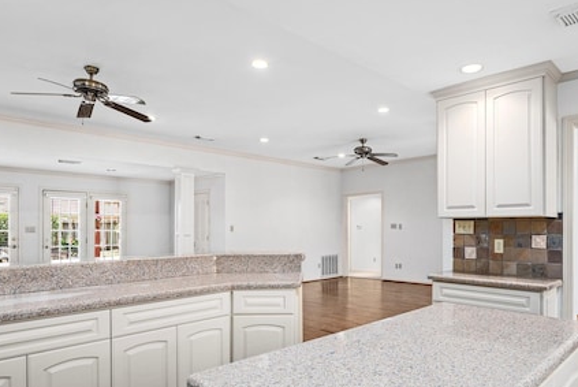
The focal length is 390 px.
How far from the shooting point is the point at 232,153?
7.22 meters

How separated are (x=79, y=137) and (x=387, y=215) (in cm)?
553

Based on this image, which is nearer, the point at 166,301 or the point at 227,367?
the point at 227,367

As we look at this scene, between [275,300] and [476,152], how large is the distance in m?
1.96

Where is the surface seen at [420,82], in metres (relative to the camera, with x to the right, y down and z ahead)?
(1.09, -0.90, 3.18)

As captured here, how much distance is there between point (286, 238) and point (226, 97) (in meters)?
4.23

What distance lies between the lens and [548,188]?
8.68 ft

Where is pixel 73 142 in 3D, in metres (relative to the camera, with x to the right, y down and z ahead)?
(-2.75, -0.62, 5.51)

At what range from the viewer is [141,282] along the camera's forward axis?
2.70 m

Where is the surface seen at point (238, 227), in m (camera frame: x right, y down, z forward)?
(-0.89, 0.65, 7.30)

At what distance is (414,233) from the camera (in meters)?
7.56

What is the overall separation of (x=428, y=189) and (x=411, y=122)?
9.13 ft

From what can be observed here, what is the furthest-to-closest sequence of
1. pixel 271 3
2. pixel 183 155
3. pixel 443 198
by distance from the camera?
1. pixel 183 155
2. pixel 443 198
3. pixel 271 3

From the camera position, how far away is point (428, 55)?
106 inches

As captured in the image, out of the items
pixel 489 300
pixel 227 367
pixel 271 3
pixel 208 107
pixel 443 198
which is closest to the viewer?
pixel 227 367

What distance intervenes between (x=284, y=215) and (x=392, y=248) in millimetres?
2359

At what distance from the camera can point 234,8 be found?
96.6 inches

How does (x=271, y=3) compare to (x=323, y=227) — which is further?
(x=323, y=227)

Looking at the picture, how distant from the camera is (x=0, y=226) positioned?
7.65 meters

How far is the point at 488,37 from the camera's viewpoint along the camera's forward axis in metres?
2.40

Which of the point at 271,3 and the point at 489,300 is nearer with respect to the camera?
the point at 271,3

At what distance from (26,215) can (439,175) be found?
7642 millimetres

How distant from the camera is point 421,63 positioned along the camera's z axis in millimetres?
2835
